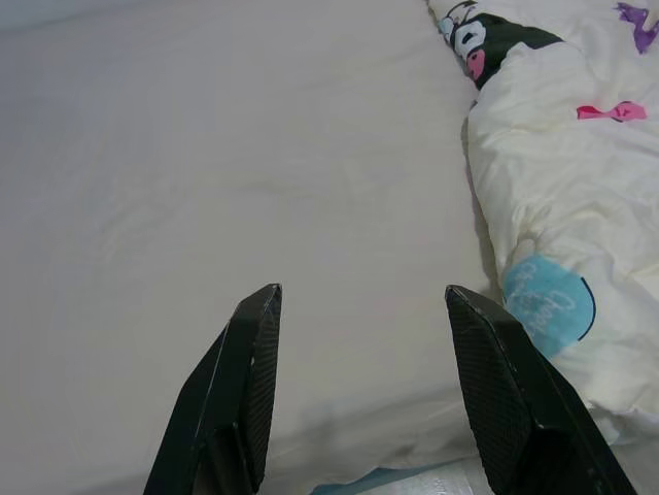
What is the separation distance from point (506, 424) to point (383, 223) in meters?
0.359

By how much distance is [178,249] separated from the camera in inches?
17.08

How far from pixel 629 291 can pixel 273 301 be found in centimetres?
28.7

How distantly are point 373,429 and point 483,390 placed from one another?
0.274m

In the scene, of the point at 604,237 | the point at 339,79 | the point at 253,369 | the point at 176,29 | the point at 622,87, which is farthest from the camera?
the point at 176,29

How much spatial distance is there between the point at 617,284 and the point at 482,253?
4.83 inches

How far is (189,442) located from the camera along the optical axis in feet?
0.212

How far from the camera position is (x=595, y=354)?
10.22 inches

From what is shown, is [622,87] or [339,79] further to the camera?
[339,79]

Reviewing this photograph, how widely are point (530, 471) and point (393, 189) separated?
40.0 cm

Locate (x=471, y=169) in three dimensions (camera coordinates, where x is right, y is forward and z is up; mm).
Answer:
(152, 458, 82)

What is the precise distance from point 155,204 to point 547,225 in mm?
397

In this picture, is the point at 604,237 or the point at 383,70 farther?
the point at 383,70

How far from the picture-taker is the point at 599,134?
1.389ft

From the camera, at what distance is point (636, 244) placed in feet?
1.095

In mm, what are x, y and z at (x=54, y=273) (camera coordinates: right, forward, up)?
(-281, 428, -28)

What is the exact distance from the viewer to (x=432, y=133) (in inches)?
19.94

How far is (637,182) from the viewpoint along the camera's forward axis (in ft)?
1.247

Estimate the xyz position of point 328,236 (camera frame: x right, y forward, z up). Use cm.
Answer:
(-0.2, 42.7, 0.9)

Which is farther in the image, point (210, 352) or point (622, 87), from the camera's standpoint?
point (622, 87)

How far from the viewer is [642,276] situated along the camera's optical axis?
1.066 ft

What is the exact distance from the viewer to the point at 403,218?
0.431 m

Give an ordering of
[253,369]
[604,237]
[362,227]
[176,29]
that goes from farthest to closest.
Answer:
[176,29]
[362,227]
[604,237]
[253,369]
